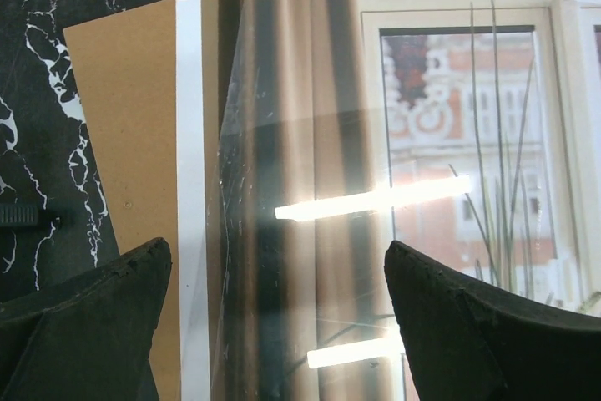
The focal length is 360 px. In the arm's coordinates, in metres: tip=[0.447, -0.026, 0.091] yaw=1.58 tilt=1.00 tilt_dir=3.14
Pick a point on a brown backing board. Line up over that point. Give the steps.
Brown backing board: pixel (123, 43)
Going straight down, the gripper lands at: (275, 247)
Offset right in the image ≈ -0.099 m
Offset up in the image ≈ 0.129 m
Image right, in the arm's axes = (cos(yaw), sin(yaw)) = (cos(1.58), sin(1.58)) = (-0.009, 1.000)
Image up, in the arm's axes = (-sin(yaw), cos(yaw)) = (-1.000, -0.009)
Move = offset right × image right + offset up × image up = -0.099 × (-0.009, 1.000) + 0.129 × (-1.000, -0.009) = (-0.128, -0.100) m
New position = tip + move = (0.447, -0.026) + (-0.128, -0.100) = (0.319, -0.126) m
Length of the move = √((-0.128)² + (-0.100)²) = 0.162 m
Already lined up (within 0.02 m)? 0.162 ≥ 0.02, so no
